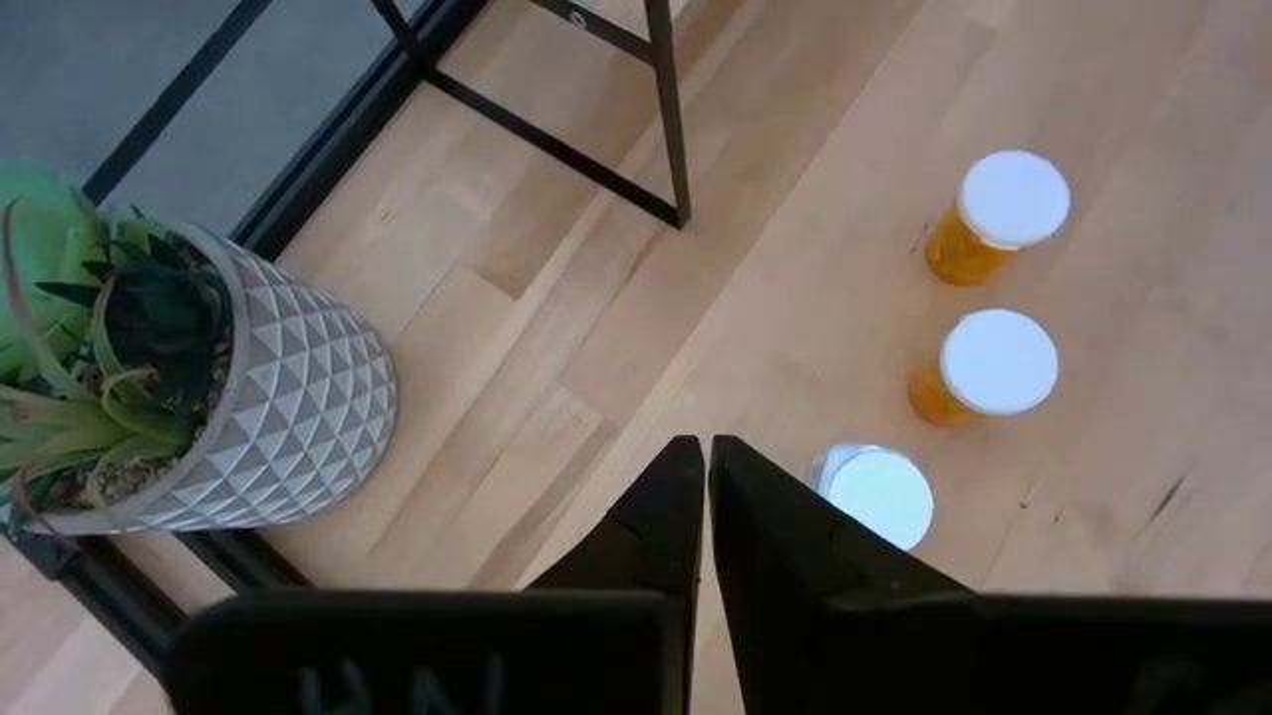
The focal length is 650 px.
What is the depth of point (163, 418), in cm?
23.2
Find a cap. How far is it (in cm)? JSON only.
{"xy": [1000, 356], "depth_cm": 26.7}
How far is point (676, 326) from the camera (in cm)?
35.1
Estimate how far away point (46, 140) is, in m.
1.058
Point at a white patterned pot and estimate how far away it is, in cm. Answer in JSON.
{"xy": [285, 453], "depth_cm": 27.1}
